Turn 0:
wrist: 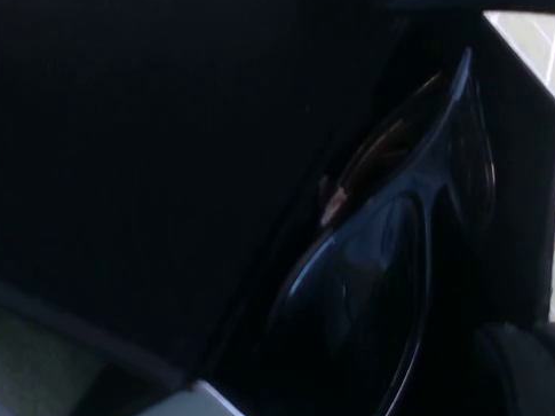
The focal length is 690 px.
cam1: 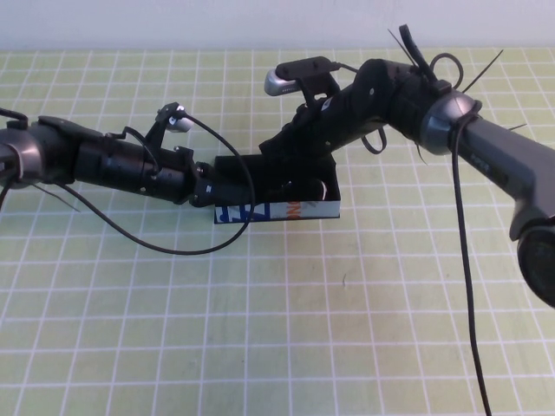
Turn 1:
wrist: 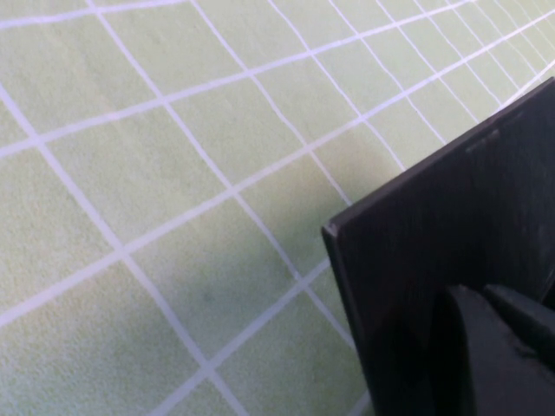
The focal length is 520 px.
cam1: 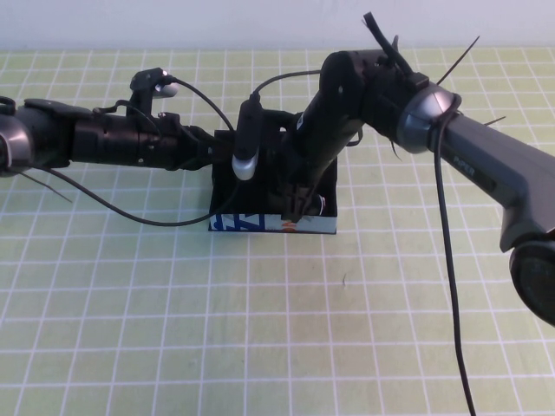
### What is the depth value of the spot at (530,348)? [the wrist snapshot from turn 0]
10.1 cm

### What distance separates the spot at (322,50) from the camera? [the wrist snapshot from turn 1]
25.2 cm

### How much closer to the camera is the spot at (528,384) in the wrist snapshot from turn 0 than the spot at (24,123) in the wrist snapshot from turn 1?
5.9 cm

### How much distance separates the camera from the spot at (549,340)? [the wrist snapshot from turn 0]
10.4 cm

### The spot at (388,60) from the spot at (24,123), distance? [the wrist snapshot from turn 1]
19.9 cm

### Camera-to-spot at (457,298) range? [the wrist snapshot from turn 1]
10.1 cm

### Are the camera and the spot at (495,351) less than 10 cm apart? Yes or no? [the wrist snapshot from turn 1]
yes

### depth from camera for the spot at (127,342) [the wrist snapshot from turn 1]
13.2 cm

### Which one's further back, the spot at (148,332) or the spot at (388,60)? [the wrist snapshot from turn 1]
the spot at (388,60)

